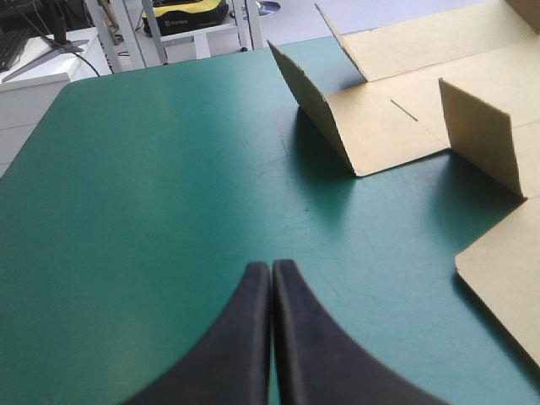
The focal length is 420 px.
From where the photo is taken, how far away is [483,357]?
0.872ft

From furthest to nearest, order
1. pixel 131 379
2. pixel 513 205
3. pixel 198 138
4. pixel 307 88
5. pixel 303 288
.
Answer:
pixel 198 138 > pixel 307 88 > pixel 513 205 > pixel 131 379 > pixel 303 288

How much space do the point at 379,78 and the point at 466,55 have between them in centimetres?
12.7

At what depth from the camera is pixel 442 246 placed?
0.337 metres

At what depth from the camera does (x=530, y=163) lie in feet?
1.302

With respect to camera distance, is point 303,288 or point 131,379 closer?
point 303,288

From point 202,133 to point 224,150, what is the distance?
0.054 meters

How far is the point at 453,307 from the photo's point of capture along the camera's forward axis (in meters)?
0.295

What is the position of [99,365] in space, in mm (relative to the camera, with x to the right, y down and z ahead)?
(-119, 131, 299)

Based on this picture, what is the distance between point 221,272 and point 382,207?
156 mm

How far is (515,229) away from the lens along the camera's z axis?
340 millimetres

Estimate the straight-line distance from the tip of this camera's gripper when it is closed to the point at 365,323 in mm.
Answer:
199

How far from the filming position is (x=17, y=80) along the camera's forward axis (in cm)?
120.5

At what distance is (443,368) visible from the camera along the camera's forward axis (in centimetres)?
26.4

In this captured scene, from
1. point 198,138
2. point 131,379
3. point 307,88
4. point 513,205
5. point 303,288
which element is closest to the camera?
point 303,288

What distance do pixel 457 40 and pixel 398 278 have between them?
0.423 m

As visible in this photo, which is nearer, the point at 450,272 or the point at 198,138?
the point at 450,272

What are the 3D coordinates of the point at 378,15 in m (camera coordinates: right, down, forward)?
(0.636, -0.950, 2.400)

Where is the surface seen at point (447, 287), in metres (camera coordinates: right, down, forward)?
(0.132, 0.077, 0.308)

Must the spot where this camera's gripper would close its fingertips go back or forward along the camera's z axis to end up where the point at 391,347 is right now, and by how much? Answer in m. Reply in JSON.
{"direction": "forward", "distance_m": 0.159}

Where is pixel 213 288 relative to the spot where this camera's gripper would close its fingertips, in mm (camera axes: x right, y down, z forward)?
(-44, 55, 217)

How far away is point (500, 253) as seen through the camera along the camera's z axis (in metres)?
0.324

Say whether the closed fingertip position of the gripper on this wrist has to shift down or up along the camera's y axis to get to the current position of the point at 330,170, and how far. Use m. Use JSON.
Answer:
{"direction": "up", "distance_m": 0.043}

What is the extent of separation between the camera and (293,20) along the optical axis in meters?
2.675

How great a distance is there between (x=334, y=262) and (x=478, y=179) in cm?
16.7

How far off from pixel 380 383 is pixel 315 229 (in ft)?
1.016

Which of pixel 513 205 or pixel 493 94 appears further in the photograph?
pixel 493 94
